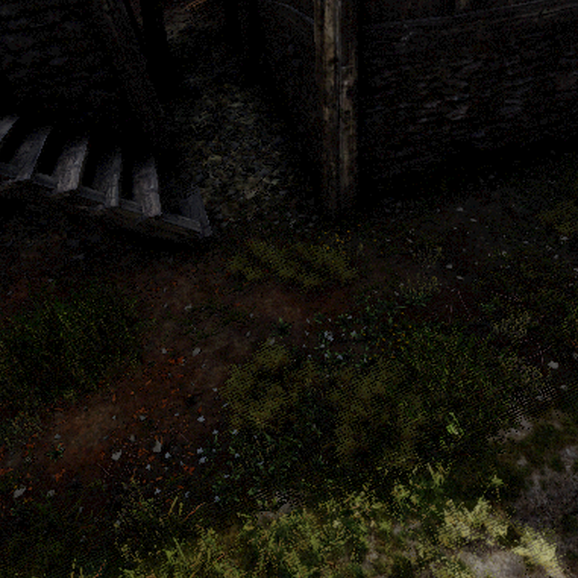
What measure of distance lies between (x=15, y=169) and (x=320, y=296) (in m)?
4.22

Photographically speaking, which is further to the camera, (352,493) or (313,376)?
(313,376)

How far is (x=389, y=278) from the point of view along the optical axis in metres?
6.29

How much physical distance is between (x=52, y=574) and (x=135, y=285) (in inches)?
139

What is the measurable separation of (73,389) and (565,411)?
501cm

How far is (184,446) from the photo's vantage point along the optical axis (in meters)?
4.93

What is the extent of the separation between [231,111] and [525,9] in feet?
18.4

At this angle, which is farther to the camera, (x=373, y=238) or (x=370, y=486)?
(x=373, y=238)

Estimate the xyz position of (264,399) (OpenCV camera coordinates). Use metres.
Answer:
(-0.23, 1.07, 4.99)

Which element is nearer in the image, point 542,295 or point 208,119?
point 542,295

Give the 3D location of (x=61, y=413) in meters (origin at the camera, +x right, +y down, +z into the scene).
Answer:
(-2.43, 1.30, 5.47)

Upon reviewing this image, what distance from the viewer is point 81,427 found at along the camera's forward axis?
5304 millimetres

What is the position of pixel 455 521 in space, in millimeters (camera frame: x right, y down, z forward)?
(1293, 1762, 3885)

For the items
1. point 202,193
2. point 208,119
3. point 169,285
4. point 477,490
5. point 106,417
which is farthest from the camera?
point 208,119

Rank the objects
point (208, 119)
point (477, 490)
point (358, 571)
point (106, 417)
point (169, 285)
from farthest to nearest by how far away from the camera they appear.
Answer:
point (208, 119) > point (169, 285) > point (106, 417) > point (477, 490) > point (358, 571)

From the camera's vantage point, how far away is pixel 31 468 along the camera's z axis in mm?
5026

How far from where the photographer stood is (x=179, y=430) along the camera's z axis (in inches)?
201

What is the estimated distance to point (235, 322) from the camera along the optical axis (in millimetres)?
6151

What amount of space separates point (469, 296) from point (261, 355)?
8.59 ft

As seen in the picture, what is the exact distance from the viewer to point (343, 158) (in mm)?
6631

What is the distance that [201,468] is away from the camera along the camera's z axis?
4.75m

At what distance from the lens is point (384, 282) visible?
6230mm

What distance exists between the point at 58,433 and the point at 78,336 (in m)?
1.02
